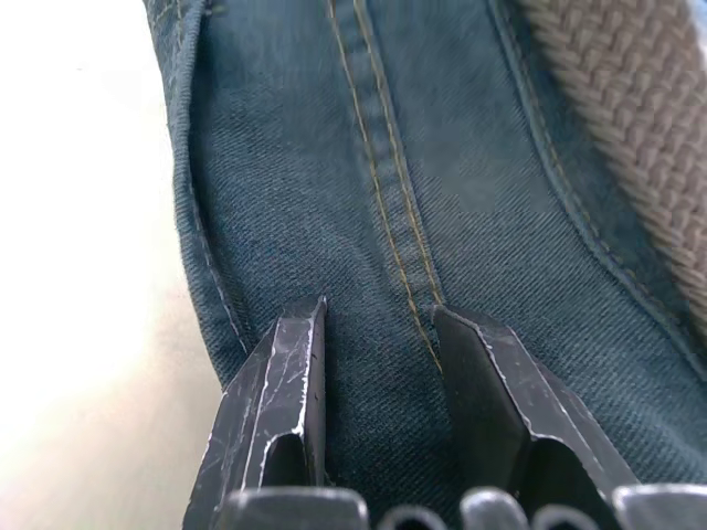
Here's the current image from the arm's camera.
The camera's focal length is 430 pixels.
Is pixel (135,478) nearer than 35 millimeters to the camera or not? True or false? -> false
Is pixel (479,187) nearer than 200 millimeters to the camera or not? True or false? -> true
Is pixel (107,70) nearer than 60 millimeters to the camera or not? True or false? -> false
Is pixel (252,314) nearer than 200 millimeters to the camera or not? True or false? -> true
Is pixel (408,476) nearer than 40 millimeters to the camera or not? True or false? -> false
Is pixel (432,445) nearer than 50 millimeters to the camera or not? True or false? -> false
